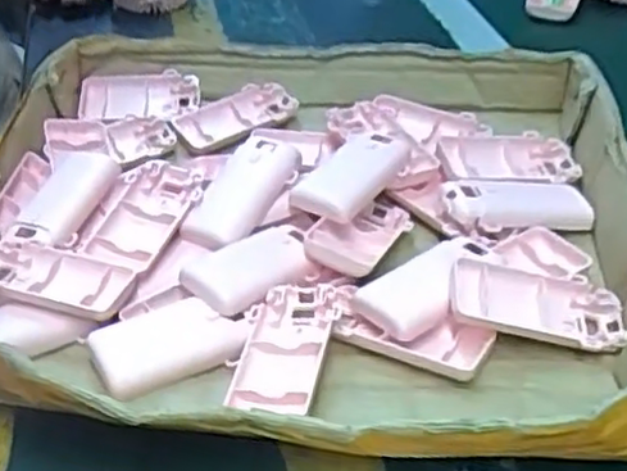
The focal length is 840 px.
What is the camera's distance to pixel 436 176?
0.588 metres

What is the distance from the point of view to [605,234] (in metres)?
0.565

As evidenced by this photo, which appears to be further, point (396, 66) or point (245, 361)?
point (396, 66)

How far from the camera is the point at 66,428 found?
1.431 feet

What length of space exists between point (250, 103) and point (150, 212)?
0.181 metres

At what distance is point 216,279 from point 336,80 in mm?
281

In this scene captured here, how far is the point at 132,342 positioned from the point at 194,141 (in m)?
0.236

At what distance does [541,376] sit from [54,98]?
1.348 feet

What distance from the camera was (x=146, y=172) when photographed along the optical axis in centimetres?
56.0

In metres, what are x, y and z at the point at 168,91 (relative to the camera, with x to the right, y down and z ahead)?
(-0.120, -0.119, 0.691)

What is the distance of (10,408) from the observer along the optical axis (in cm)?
43.7

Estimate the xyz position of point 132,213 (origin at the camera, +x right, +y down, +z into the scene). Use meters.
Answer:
(-0.117, -0.014, 0.537)

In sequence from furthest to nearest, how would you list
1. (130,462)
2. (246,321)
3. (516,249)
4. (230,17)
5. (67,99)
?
1. (230,17)
2. (67,99)
3. (516,249)
4. (246,321)
5. (130,462)

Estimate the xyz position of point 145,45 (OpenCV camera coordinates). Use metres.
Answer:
(-0.141, -0.159, 0.700)

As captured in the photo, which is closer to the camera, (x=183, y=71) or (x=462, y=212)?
(x=462, y=212)

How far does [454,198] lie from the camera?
551 mm

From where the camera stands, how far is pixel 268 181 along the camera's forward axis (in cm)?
55.2

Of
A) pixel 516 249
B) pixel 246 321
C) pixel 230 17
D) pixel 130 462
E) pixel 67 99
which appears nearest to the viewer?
pixel 130 462

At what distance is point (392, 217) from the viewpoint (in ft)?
1.886

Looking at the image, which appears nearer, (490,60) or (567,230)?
(567,230)

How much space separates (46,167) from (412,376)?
11.91 inches

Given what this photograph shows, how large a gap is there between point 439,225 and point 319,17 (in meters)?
0.464

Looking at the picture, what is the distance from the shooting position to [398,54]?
2.275ft
